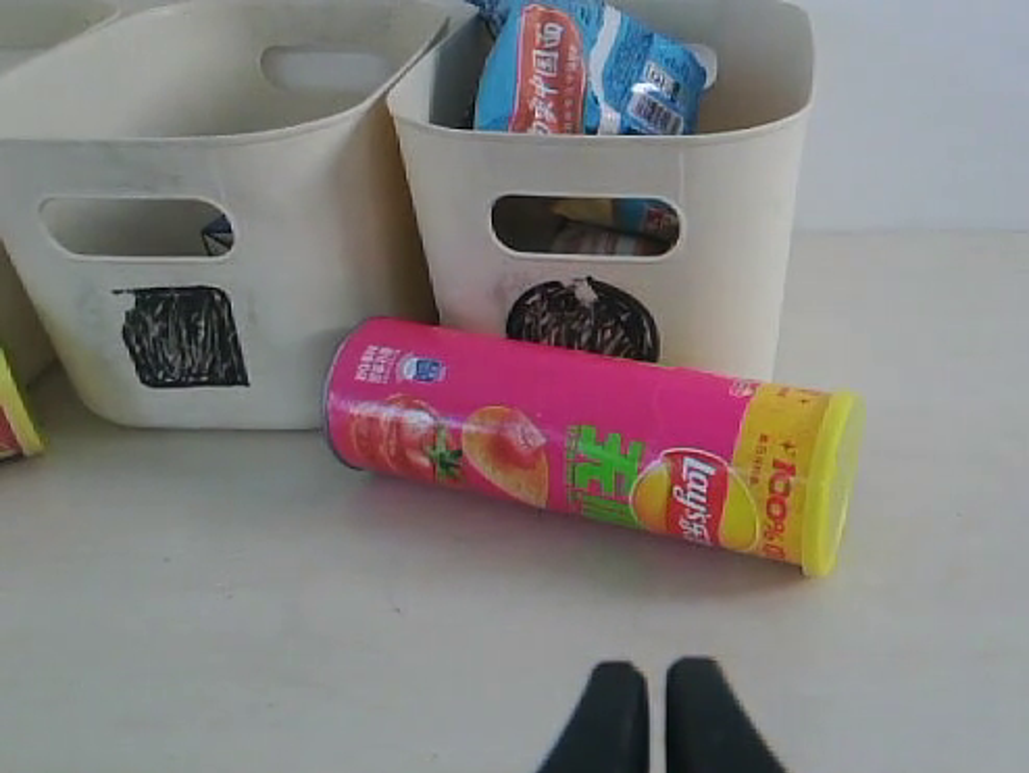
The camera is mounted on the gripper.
[request] Give the true size of the pink tube along its longest axis. Use inches. No need to be exact.
[reply] 8
[request] what is distance of the pink tube to the camera
Use inches. No need to be exact.
[reply] 15
[request] i wonder if the pink tube is wider than 4.5 in
[reply] no
